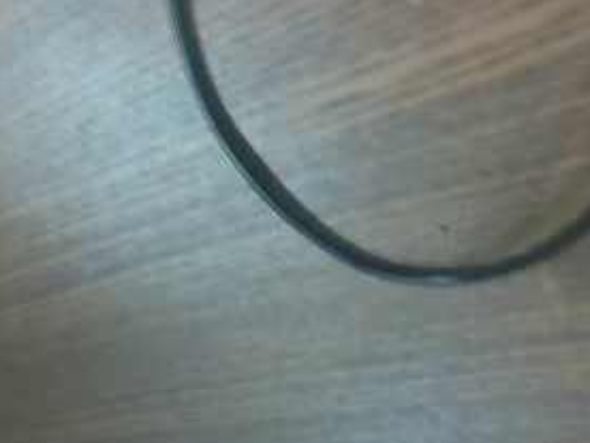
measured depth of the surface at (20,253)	219 mm.
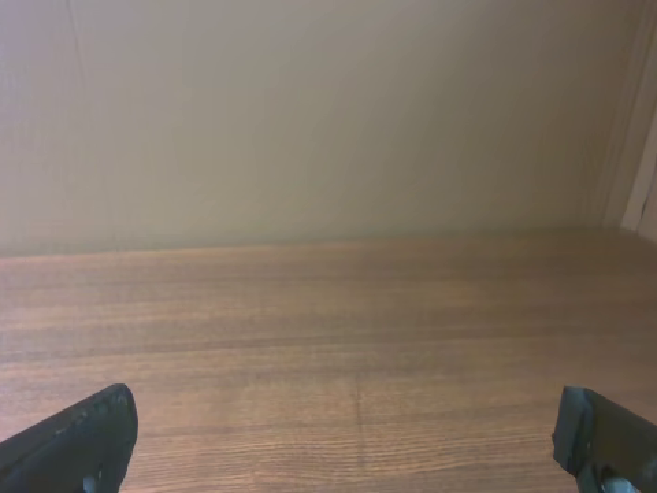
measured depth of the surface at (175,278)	549 mm.
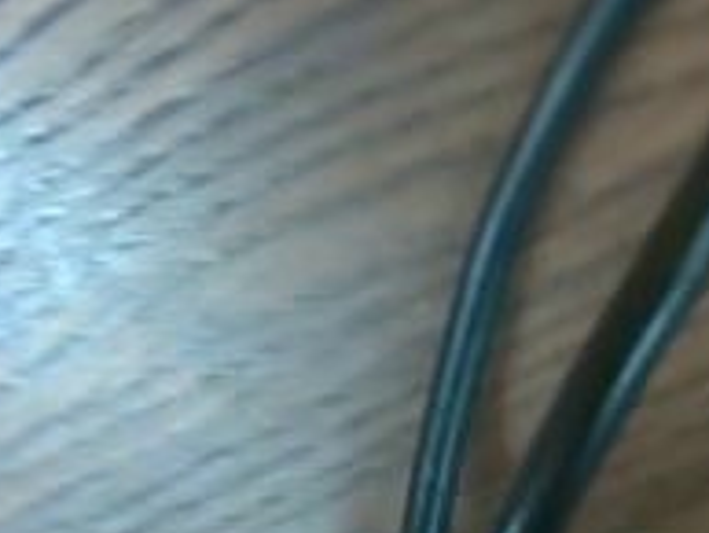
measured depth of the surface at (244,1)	83 mm.
